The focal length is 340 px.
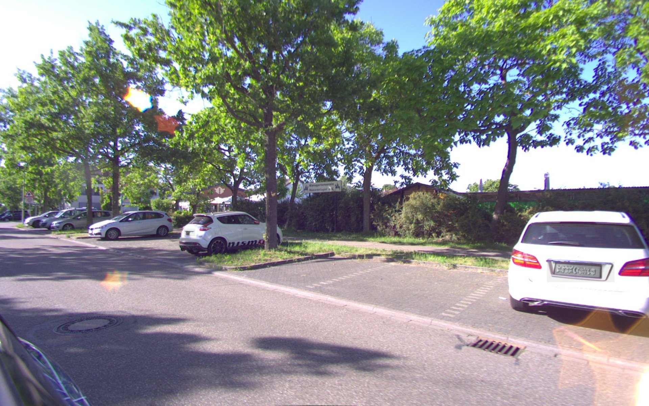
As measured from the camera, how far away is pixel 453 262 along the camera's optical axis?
30.7 feet

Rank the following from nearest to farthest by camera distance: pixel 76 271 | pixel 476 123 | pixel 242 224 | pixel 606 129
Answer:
pixel 76 271
pixel 476 123
pixel 242 224
pixel 606 129

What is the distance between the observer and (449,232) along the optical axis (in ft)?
49.7

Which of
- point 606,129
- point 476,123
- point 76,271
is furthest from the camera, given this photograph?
point 606,129

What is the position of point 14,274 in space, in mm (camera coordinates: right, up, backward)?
(-7503, -1724, -8289)

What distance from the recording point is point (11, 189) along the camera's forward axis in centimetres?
5256

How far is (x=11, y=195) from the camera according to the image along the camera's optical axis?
2069 inches

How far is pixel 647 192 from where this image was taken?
11417mm

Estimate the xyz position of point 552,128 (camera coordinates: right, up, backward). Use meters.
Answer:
(11.90, 3.63, -17.23)

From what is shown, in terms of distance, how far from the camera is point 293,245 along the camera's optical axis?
550 inches

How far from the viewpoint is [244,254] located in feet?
35.9

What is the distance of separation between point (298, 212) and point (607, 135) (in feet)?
50.9

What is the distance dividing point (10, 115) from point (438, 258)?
28325mm

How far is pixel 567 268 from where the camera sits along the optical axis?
466 cm

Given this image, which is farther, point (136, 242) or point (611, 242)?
point (136, 242)

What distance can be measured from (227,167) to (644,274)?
23.0 metres

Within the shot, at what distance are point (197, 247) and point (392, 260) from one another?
6.38 m

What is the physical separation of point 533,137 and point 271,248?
14782 millimetres

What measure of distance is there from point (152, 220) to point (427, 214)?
51.2 ft

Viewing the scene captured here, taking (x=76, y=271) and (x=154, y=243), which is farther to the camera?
(x=154, y=243)

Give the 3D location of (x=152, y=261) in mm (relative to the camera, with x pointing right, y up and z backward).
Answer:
(-5506, -1907, -11149)

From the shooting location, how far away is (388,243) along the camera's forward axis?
48.5 ft

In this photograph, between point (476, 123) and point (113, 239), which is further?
point (113, 239)
